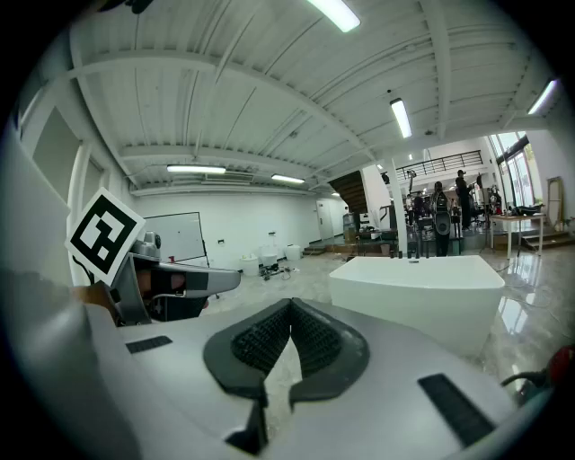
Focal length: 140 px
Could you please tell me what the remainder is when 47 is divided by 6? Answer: The remainder is 5, since 6 times 7 is 42 and 47 minus 42 is 5.
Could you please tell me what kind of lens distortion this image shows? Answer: Strong, fisheye-style curved distortion.
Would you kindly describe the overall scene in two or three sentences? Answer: This is a wide view of a large, bright indoor space with white walls and a white beamed ceiling. A gripper with dark fingers is in the foreground, with a white tub-like object beyond it. Further back there are a whiteboard, assorted equipment, a staircase and tall windows.
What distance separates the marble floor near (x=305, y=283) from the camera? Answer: 260 cm from the camera.
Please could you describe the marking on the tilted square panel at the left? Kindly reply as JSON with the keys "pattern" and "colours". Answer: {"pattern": "blocky square fiducial marker", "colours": ["black", "white"]}
